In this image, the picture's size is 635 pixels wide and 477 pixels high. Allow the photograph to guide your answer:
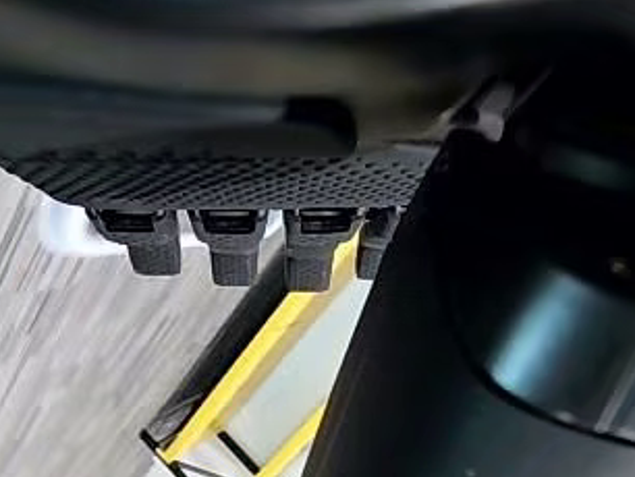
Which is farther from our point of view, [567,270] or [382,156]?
[382,156]

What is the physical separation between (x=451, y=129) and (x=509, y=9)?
0.046 ft

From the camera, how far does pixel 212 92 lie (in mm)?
62

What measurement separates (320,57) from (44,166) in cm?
4.5

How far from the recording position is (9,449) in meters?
1.733

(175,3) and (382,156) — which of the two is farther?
(382,156)

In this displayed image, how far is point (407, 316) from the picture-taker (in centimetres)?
6.5

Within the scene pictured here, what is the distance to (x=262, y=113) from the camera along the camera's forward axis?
0.065 meters

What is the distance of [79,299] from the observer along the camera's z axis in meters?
1.501

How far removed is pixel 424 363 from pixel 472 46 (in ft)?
0.097

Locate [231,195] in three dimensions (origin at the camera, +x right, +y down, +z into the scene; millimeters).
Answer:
(-14, -7, 100)

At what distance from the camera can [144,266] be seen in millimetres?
158

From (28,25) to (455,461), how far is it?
57 millimetres

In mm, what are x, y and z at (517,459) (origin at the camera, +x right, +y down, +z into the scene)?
(19, 22, 60)

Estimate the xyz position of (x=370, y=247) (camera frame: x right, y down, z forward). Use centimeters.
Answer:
(1.2, 0.2, 15.3)

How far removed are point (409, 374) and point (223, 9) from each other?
3.9cm

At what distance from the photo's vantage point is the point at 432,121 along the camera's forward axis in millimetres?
67

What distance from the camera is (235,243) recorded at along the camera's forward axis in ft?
0.495

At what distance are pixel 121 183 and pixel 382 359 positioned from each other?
0.052 meters

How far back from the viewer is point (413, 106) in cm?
6.6
